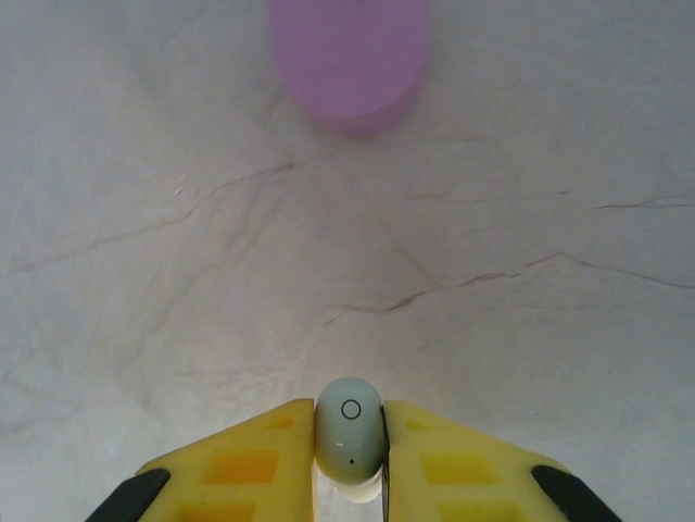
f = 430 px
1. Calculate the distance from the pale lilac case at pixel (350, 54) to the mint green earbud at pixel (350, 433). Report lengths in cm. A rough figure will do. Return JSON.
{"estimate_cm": 9}
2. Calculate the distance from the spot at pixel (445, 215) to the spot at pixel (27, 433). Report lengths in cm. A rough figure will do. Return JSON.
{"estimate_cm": 16}
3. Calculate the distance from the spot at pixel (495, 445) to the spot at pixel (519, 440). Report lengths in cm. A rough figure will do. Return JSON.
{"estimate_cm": 6}
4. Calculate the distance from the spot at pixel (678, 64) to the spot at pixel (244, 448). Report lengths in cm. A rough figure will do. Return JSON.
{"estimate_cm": 15}
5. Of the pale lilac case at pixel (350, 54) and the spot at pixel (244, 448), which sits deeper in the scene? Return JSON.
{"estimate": "pale lilac case at pixel (350, 54)"}
